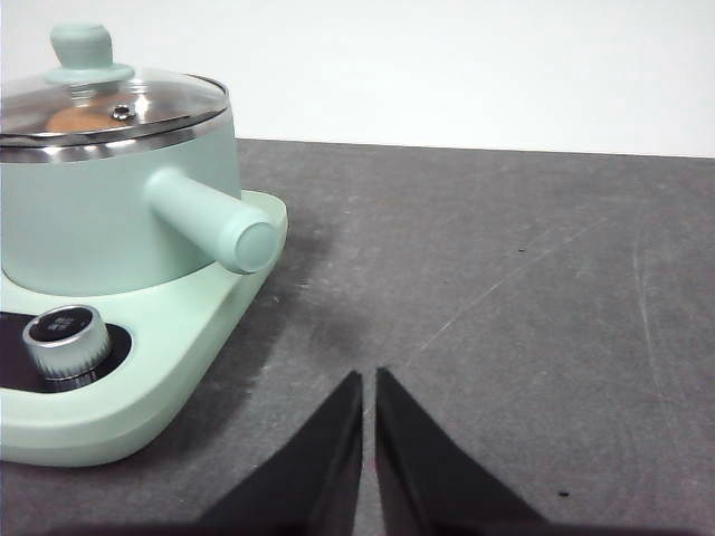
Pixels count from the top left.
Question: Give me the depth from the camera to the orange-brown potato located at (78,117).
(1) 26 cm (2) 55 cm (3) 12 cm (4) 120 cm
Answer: (1)

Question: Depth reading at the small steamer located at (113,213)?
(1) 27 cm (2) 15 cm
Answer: (1)

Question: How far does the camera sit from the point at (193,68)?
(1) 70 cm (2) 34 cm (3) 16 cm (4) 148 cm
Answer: (1)

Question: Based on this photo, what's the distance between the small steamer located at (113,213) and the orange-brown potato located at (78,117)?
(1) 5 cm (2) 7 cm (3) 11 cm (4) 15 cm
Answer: (1)

